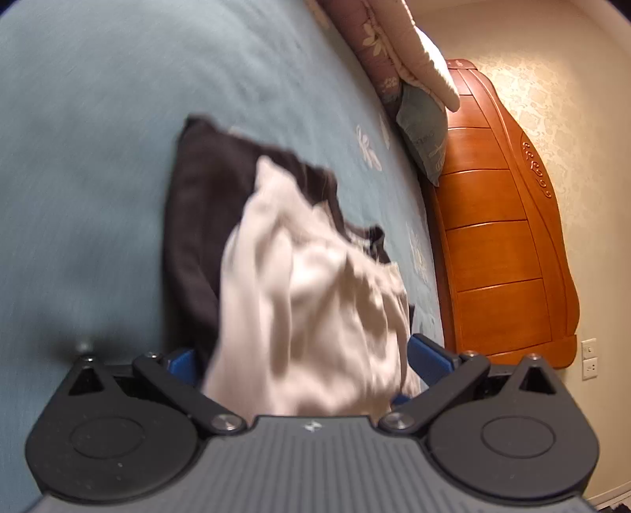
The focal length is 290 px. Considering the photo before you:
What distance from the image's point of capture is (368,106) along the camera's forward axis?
0.63m

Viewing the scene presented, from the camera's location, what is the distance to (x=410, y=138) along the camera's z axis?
2.996ft

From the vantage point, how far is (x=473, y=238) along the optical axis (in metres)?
1.05

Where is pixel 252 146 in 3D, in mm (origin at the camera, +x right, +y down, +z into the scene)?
(-40, -81, 183)

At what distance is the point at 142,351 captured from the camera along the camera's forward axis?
0.10 metres

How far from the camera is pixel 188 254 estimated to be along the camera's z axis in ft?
0.40

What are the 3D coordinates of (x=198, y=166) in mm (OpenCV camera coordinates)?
(-57, -51, 133)

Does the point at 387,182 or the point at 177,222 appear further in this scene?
the point at 387,182

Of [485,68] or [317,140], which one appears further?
[485,68]

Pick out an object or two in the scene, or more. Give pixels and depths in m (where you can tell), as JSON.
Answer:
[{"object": "wooden headboard", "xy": [504, 245], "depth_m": 1.002}, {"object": "pillow", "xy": [423, 130], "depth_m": 0.910}, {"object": "folded floral quilt", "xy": [390, 47], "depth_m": 0.730}, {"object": "dark shirt", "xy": [205, 205], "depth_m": 0.135}, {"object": "cream shirt", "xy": [308, 296]}]

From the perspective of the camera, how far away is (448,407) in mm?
67

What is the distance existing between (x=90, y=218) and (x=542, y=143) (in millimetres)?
1763

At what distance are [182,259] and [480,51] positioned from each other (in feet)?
7.36

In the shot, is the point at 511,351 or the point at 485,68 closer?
the point at 511,351

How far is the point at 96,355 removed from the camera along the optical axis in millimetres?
82

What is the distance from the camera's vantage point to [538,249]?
95.4 centimetres

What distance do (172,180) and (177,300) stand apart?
0.06 meters

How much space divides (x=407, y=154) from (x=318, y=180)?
0.96m
